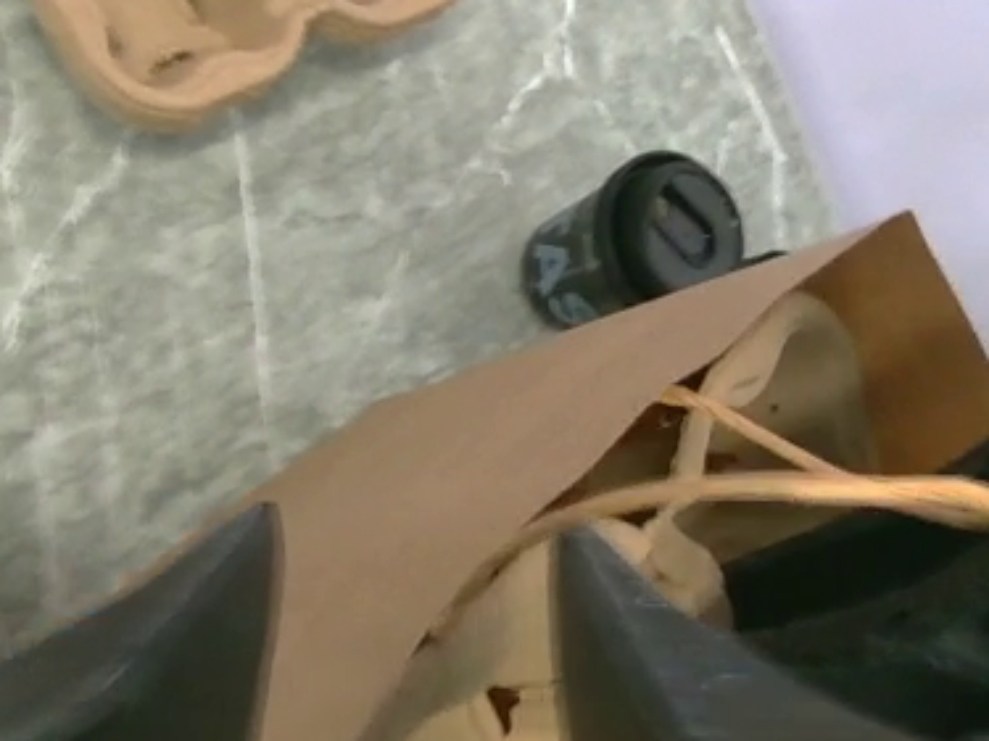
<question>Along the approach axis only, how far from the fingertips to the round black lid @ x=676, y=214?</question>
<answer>31.0 cm</answer>
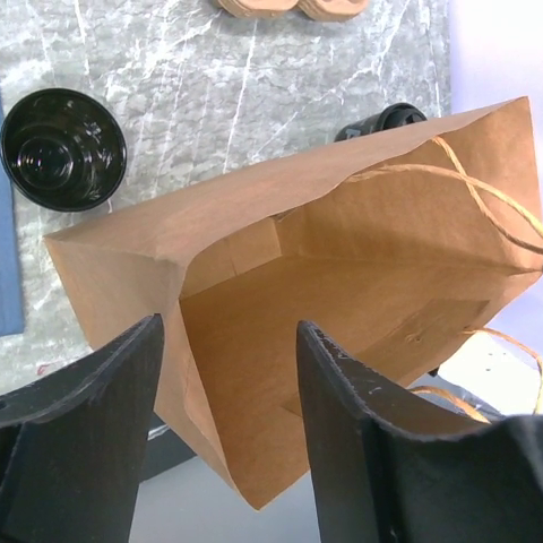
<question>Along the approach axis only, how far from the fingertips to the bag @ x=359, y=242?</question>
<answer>22.1 cm</answer>
